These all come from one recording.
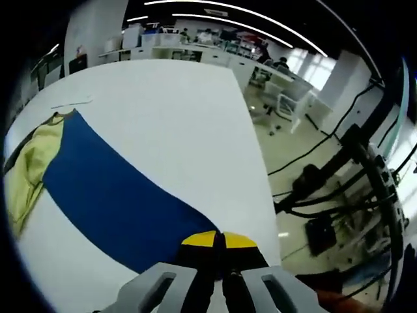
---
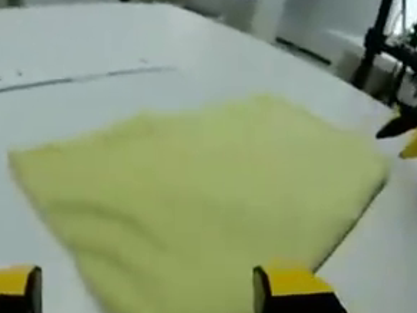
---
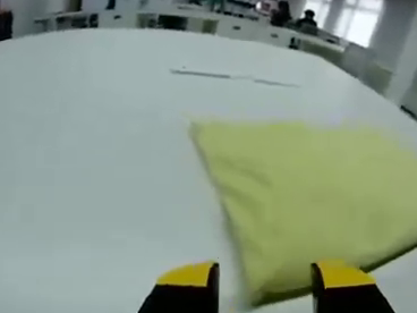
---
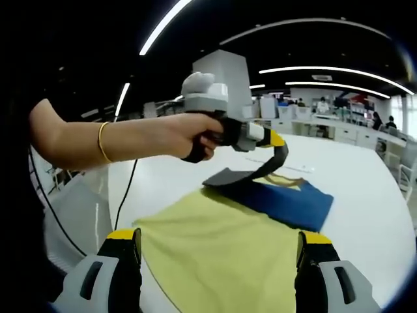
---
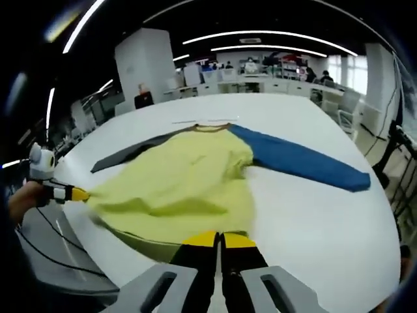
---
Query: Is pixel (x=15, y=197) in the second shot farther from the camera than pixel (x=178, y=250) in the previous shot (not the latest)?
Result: No
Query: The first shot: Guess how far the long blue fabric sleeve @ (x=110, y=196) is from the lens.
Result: 11.8 cm
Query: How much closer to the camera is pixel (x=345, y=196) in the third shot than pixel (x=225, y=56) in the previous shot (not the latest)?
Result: 232.6 cm
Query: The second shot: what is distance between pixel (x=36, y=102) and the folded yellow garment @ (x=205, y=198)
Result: 21.2 cm
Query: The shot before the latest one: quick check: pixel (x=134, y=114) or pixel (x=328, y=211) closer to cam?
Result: Pixel (x=328, y=211)
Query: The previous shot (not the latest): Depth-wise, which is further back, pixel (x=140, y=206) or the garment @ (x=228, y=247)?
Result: Pixel (x=140, y=206)
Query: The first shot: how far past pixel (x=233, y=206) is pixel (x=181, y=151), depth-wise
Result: 3.5 cm
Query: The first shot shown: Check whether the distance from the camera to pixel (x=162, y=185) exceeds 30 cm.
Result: No
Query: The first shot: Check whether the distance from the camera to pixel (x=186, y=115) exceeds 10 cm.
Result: Yes
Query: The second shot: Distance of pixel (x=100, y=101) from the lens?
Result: 32.2 cm
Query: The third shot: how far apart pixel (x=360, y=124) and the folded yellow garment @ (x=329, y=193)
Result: 25.9 cm
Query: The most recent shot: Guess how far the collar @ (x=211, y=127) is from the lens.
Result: 44.0 cm
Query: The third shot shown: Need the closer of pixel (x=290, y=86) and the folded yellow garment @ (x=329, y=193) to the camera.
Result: The folded yellow garment @ (x=329, y=193)
